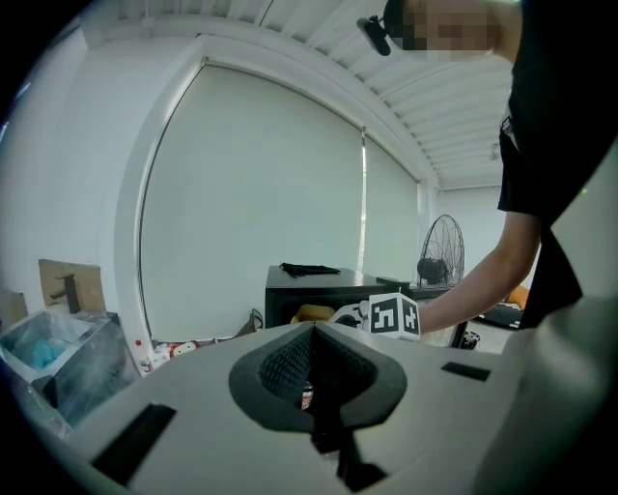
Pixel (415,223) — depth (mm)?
2289 mm
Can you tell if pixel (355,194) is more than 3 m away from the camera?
no
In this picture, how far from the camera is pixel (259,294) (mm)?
940 mm
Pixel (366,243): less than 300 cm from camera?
yes
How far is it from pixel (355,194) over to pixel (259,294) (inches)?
49.7 in
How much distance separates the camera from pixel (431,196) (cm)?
233.8 cm
